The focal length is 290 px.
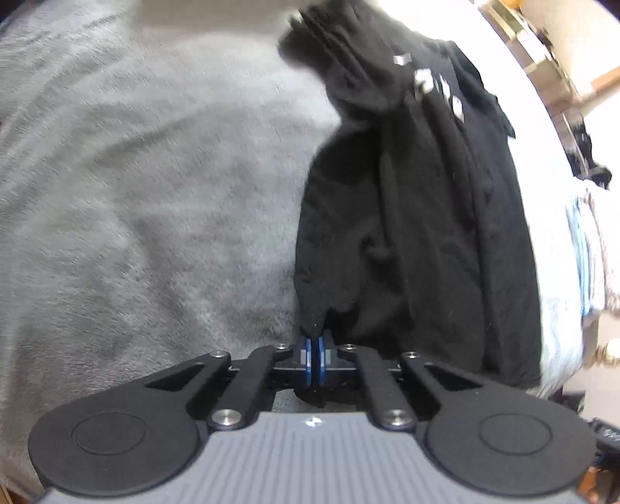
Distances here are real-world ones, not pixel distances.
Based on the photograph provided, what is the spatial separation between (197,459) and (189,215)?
0.161 metres

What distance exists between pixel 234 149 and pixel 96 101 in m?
0.123

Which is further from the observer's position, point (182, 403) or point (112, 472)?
point (182, 403)

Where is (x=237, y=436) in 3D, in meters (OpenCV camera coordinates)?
(-0.017, 0.038, 0.057)

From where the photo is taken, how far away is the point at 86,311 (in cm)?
14.2

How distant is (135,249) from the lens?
161 mm

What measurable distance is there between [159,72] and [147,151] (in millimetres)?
78

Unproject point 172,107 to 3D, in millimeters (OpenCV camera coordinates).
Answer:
(-106, -122, 173)

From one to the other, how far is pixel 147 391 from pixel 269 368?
0.042m

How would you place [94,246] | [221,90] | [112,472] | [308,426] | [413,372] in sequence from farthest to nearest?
[221,90] > [94,246] > [413,372] > [308,426] > [112,472]

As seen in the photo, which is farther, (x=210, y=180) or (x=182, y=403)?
(x=210, y=180)

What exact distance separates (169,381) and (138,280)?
0.110 m

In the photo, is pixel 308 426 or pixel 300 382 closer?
pixel 308 426

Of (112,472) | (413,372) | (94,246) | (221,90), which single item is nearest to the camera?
(112,472)

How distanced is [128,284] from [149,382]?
11.1cm

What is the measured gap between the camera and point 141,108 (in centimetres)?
16.2

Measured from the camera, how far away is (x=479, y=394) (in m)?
0.067

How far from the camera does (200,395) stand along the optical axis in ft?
0.244

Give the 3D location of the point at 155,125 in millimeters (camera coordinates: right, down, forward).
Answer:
(-114, -105, 168)

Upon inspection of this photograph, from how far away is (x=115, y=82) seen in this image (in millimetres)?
151

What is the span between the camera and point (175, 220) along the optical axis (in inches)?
6.85

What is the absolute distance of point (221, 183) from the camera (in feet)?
0.623

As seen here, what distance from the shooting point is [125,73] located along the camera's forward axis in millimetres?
155
